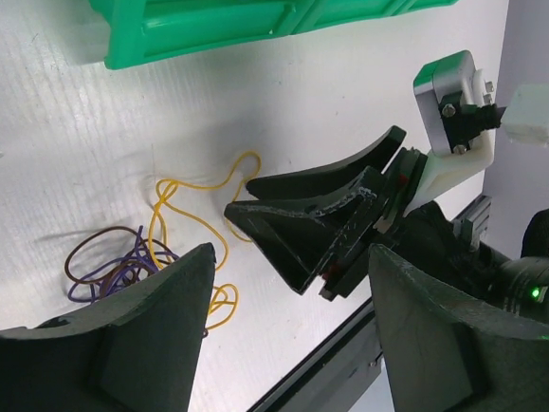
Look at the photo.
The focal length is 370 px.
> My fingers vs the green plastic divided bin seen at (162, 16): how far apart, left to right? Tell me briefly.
5.9 centimetres left, roughly.
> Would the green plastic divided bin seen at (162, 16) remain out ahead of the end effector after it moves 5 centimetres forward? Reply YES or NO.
YES.
